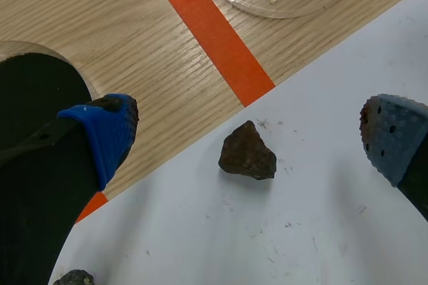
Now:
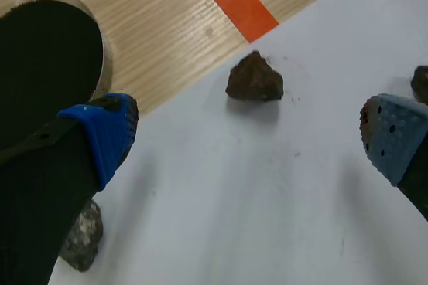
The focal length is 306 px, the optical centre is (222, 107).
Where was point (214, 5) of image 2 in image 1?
[209, 63]
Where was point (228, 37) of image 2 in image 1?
[223, 98]
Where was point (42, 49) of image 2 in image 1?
[31, 108]
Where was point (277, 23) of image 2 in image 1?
[273, 85]
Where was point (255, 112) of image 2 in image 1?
[248, 180]
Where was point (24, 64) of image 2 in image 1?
[13, 125]
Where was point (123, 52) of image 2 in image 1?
hidden
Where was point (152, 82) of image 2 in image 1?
[144, 146]
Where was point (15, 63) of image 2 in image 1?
[4, 124]
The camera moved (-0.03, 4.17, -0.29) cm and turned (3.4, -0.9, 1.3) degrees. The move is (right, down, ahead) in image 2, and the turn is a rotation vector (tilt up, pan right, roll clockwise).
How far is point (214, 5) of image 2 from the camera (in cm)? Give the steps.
Same point in image 1: (209, 63)
Lens distortion: small
Corrected for the turn = (209, 63) rotated by (-3.4, 0.9, -1.3) degrees = (213, 82)
Parallax in y = 82 - 5 = 77 px
Pixels from centre = 82 - 107 = -25 px
Depth = (focal length × move down - pixels from centre × move ahead) / parallax = (306 × 4.17 - (-25) × (-0.29)) / 77 = (1276.02 - 7.25) / 77 = 1268.77 / 77 = 16.5 cm
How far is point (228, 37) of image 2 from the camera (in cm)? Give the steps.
Same point in image 1: (223, 98)
Lens distortion: small
Corrected for the turn = (223, 98) rotated by (-3.4, 0.9, -1.3) degrees = (228, 116)
Parallax in y = 116 - 37 = 79 px
Pixels from centre = 116 - 107 = 9 px
Depth = (focal length × move down - pixels from centre × move ahead) / parallax = (306 × 4.17 - 9 × (-0.29)) / 79 = (1276.02 - (-2.61)) / 79 = 1278.63 / 79 = 16.2 cm
